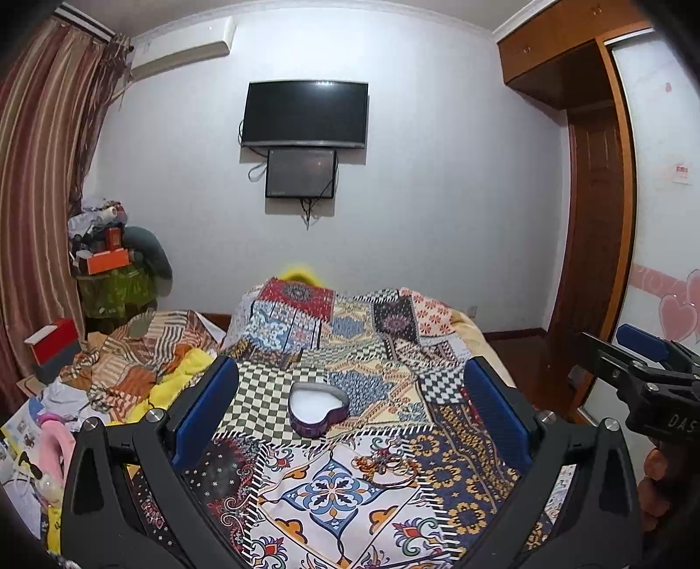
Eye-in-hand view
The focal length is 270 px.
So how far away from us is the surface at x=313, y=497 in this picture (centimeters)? 21.5 centimeters
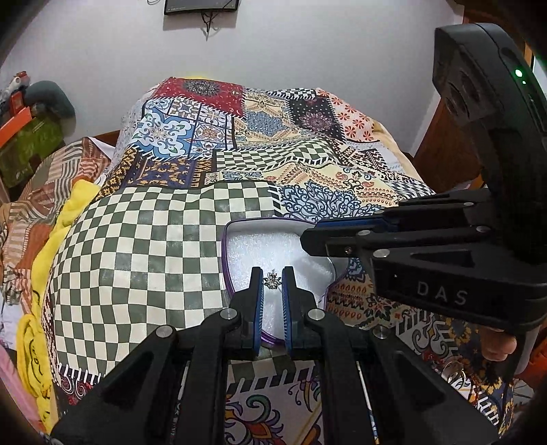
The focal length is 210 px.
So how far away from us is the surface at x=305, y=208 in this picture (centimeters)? 22.0 centimeters
